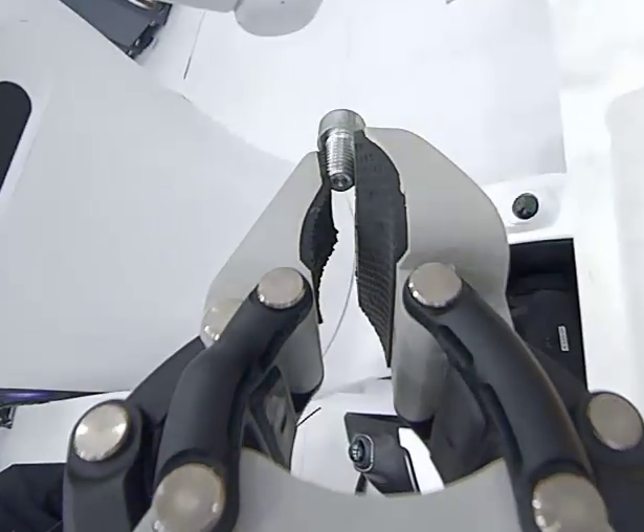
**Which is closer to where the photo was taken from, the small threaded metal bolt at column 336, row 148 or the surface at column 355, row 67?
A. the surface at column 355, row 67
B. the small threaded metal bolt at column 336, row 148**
B.

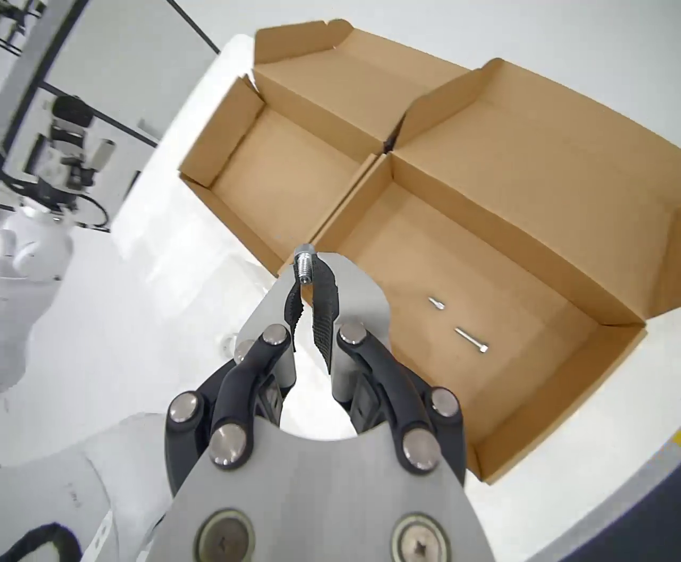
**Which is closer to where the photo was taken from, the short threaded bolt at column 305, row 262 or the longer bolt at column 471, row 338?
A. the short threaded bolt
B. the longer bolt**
A.

